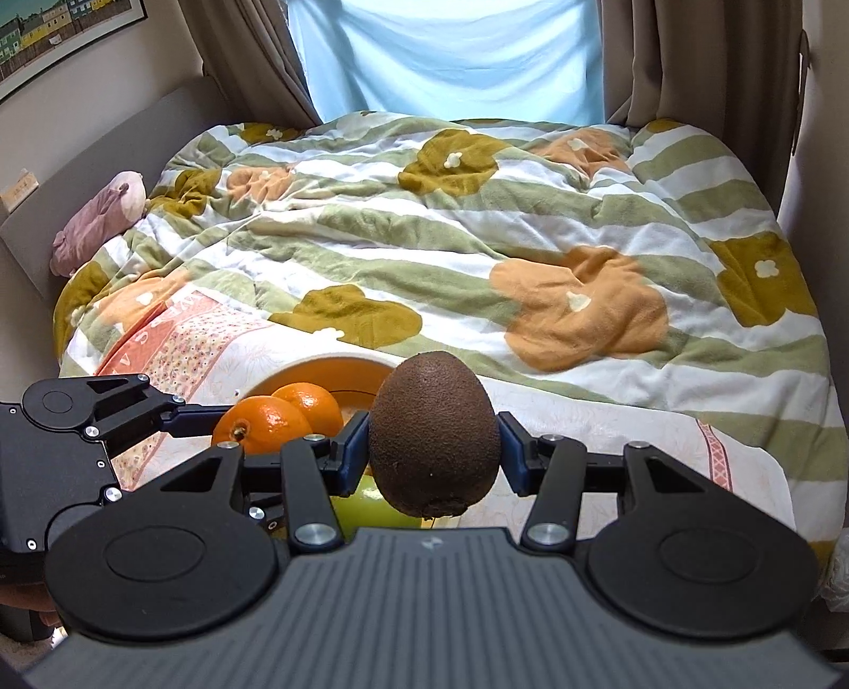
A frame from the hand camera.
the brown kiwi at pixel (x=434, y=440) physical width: 4 cm
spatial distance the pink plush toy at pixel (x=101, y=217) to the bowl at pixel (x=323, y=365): 113 cm
